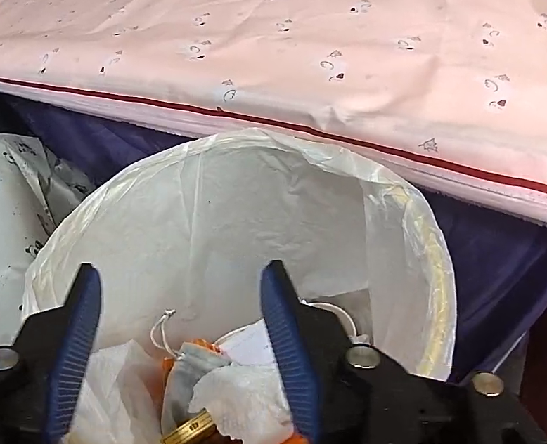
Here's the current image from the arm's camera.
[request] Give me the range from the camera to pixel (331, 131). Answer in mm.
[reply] about 278 mm
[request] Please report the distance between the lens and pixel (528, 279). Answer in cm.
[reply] about 49.6 cm
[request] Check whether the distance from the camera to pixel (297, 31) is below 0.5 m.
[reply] yes
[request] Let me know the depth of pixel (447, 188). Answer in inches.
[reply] about 10.0 in
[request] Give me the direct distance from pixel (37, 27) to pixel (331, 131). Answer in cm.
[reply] about 53.0 cm
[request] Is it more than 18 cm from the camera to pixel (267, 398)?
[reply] yes
